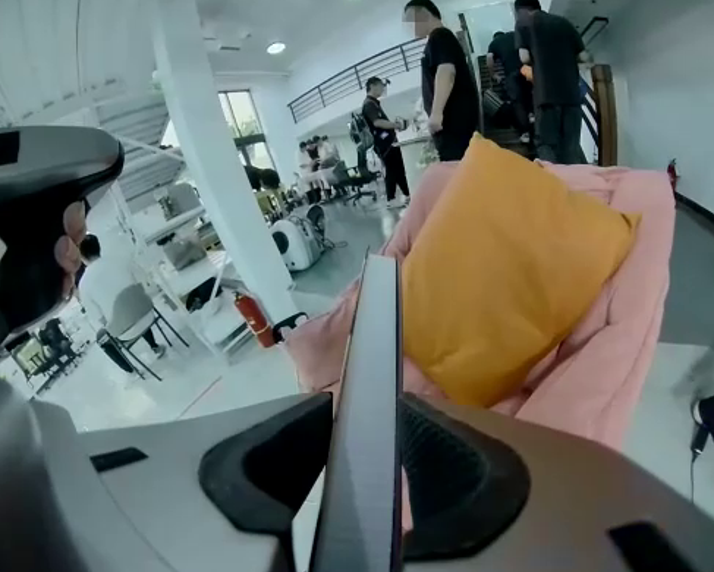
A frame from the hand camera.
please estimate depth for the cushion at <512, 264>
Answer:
The camera is separated from the cushion at <512, 264> by 31.5 cm.
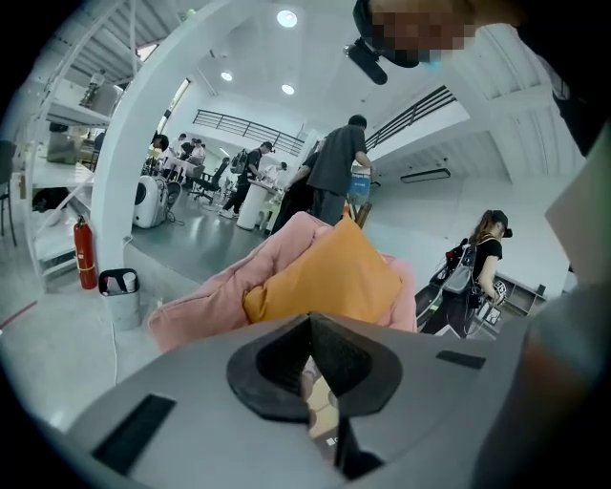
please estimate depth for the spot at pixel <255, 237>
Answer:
The camera is separated from the spot at pixel <255, 237> by 203.6 cm.
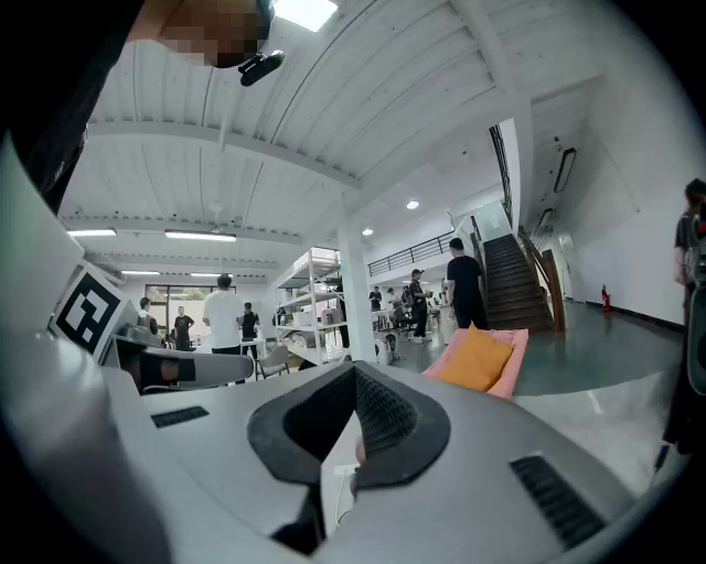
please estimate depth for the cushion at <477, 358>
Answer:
The camera is separated from the cushion at <477, 358> by 88.3 cm.
